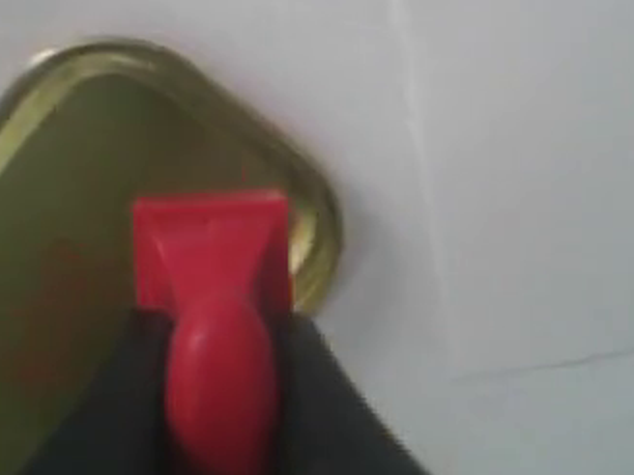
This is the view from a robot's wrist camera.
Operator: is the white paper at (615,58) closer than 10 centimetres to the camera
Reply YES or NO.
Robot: NO
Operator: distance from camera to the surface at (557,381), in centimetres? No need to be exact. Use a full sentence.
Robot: The z-distance from the camera to the surface at (557,381) is 24 centimetres.
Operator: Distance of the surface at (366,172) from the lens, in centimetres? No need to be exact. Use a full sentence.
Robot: The z-distance from the camera to the surface at (366,172) is 22 centimetres.
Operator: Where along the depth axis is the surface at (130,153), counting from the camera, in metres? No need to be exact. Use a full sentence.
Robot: Seen from the camera, the surface at (130,153) lies at a depth of 0.21 metres.
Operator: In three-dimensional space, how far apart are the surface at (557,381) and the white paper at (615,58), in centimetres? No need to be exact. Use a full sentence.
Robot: The 3D distance between the surface at (557,381) and the white paper at (615,58) comes to 8 centimetres.
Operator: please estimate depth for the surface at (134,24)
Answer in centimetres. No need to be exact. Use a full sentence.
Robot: From the lens, the surface at (134,24) is about 20 centimetres away.
